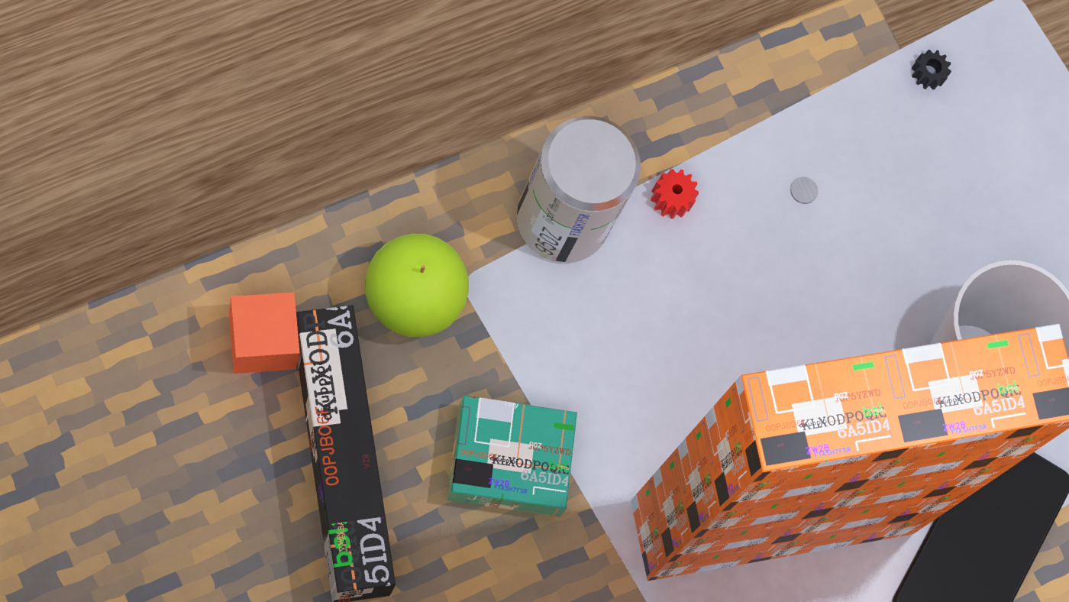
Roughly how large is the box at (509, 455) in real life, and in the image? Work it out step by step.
True size ≈ 7.9 cm
Edge pixels: (453, 447), (570, 464)
Apparent size = √((570 − 453)² + (464 − 447)²) = 118 px
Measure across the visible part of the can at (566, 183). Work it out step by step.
True size ≈ 6.3 cm
Edge pixels: (534, 167), (620, 211)
Apparent size = √((620 − 534)² + (211 − 167)²) = 97 px
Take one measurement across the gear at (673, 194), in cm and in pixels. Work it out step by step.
True size ≈ 3.2 cm
Edge pixels: (661, 213), (687, 175)
Apparent size = √((687 − 661)² + (213 − 175)²) = 46 px
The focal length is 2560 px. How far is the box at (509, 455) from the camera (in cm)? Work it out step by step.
Depth = focal length × true size / apparent size = 2560 × 7.9 / 118 = 171.4 cm
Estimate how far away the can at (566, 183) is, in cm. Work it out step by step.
Depth = focal length × true size / apparent size = 2560 × 6.3 / 97 = 166.3 cm
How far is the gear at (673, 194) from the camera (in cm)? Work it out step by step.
Depth = focal length × true size / apparent size = 2560 × 3.2 / 46 = 178.1 cm
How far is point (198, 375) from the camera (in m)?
1.713
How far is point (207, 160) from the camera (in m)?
2.554
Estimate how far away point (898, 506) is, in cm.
162.0
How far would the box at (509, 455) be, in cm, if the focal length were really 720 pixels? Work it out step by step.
Depth = focal length × true size / apparent size = 720 × 7.9 / 118 = 48.2 cm
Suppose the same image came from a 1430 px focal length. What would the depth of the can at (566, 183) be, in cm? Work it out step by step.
Depth = focal length × true size / apparent size = 1430 × 6.3 / 97 = 92.9 cm
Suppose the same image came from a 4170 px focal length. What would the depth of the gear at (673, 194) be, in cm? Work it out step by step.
Depth = focal length × true size / apparent size = 4170 × 3.2 / 46 = 290.1 cm
